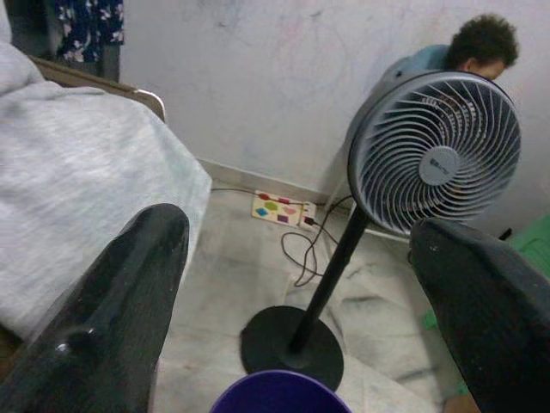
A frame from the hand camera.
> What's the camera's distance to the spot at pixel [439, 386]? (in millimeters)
roughly 1017 mm
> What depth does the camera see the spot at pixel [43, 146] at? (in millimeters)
roughly 188 mm
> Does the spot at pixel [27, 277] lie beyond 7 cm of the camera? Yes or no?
yes
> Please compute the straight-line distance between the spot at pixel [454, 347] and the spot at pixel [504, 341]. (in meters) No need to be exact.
roughly 0.02 m
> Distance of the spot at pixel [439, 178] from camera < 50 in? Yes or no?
yes
